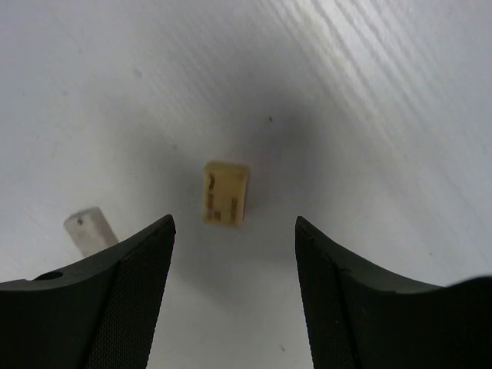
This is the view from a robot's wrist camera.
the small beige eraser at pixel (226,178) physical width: 2.2 cm
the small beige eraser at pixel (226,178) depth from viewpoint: 15.3 cm
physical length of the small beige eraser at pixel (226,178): 3.3 cm
